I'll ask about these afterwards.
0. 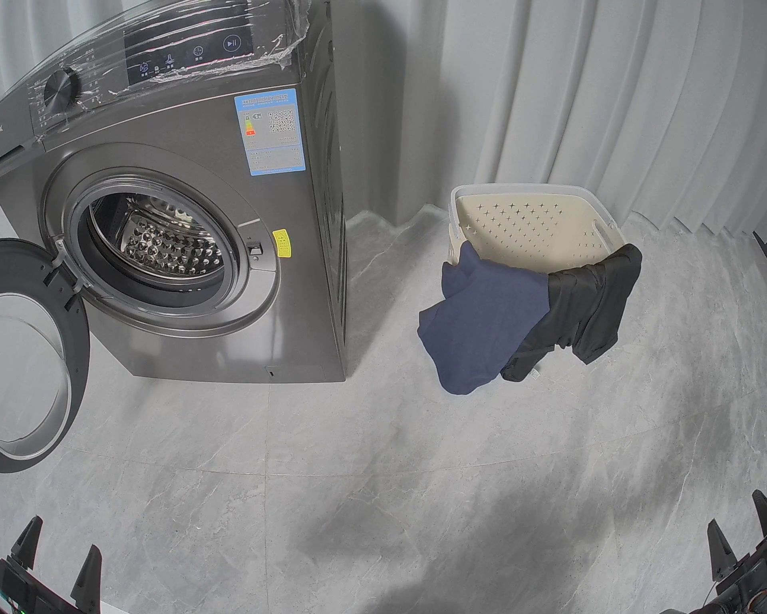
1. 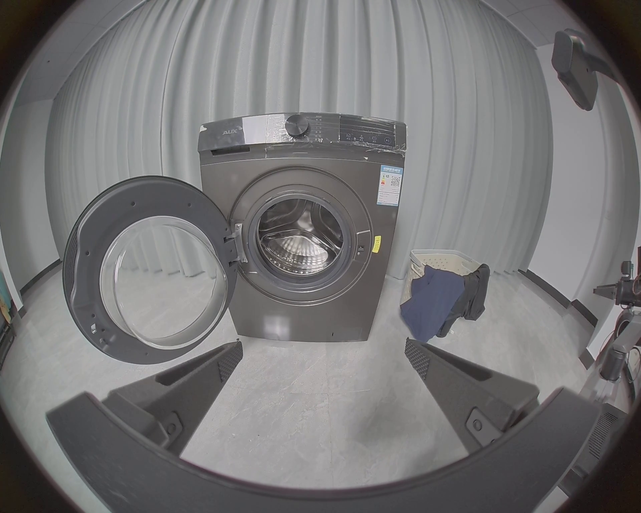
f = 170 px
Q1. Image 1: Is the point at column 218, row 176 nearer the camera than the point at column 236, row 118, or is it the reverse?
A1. The point at column 236, row 118, I think.

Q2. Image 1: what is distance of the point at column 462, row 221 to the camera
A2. 1.086 m or so.

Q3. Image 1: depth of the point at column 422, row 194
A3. I'd say 0.929 m.

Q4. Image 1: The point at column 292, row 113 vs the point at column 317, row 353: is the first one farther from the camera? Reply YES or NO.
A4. NO

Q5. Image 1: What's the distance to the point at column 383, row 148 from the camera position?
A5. The camera is 0.388 m from the point at column 383, row 148.

